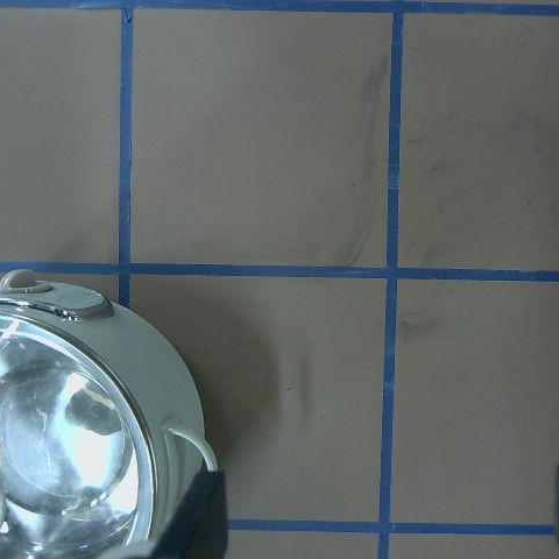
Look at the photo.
Distance from the fingertips to the lid at (55,425): 39.1 cm.
